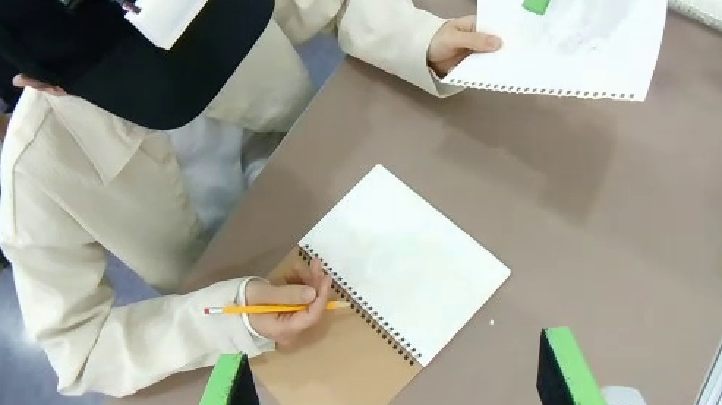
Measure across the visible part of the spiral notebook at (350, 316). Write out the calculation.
Actual size: about 28.0 cm
Edges: (273, 393), (447, 220)
Size in the image = sqrt((447 - 273)^2 + (393 - 220)^2) = 245 px
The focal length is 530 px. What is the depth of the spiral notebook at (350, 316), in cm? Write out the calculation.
Depth = focal length * actual size / size in the image = 530 * 28.0 / 245 = 60.6 cm
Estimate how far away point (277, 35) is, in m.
0.675
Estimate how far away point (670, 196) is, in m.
0.544
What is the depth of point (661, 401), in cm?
46.2
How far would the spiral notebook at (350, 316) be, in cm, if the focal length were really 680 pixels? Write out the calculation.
Depth = focal length * actual size / size in the image = 680 * 28.0 / 245 = 77.7 cm
